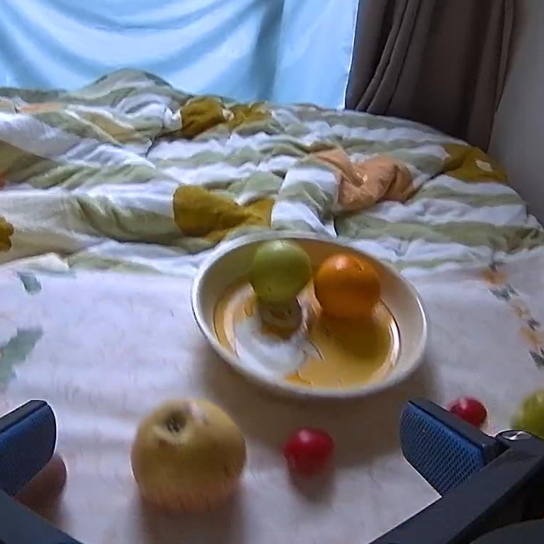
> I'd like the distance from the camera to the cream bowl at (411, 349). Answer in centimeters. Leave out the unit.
40
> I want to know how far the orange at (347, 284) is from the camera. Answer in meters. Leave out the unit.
0.43
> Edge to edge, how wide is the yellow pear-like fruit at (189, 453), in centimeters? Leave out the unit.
7
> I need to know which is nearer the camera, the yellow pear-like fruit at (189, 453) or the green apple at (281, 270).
yellow pear-like fruit
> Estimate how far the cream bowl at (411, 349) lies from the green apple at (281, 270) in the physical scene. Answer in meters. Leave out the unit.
0.12
